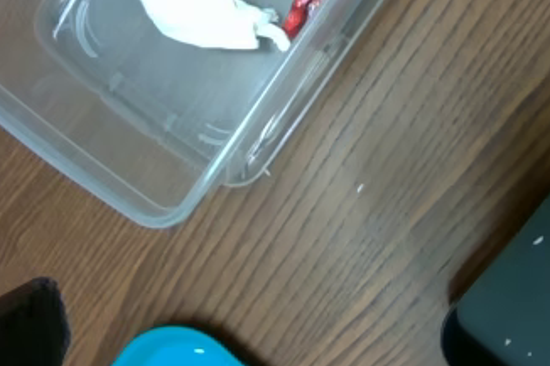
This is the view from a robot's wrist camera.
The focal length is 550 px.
Input: Along the line the hand is pointing, how far ahead of the fingertips does the white tissue lie? Use centimetres.
Output: About 23.2 cm.
Input: In the left-right direction, how far is the white tissue from the fingers? Use centimetres.
Output: Left 7.0 cm.
